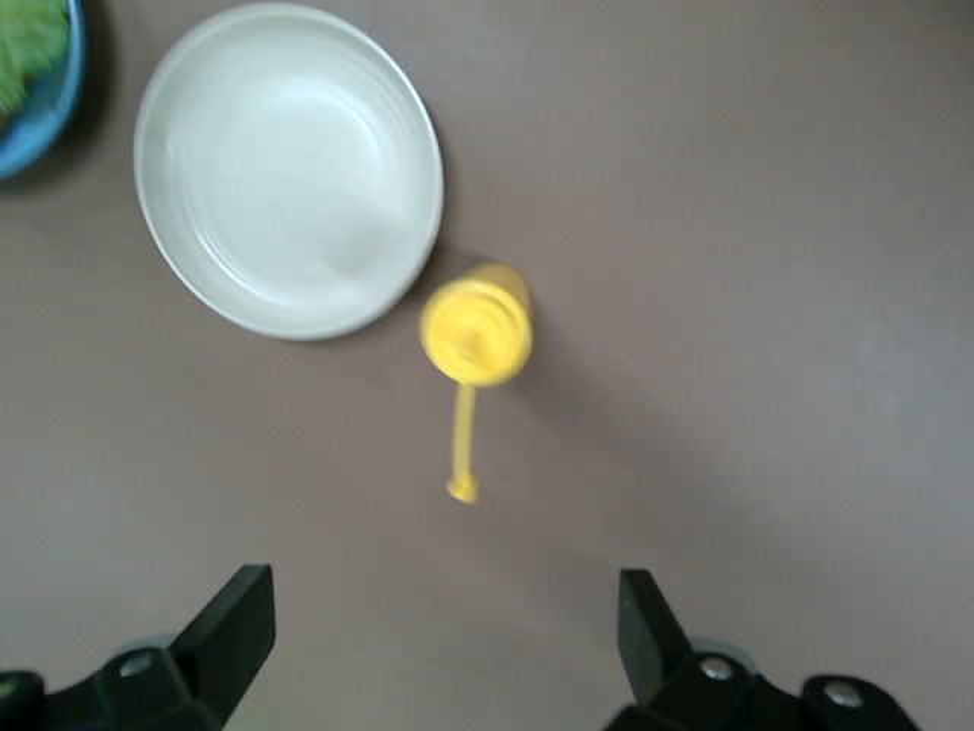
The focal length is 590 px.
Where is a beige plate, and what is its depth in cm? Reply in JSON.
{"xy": [289, 168], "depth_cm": 38.5}
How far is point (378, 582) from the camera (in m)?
0.464
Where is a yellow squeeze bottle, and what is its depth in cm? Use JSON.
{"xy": [477, 323], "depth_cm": 25.0}
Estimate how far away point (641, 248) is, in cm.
38.5
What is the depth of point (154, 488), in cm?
46.1
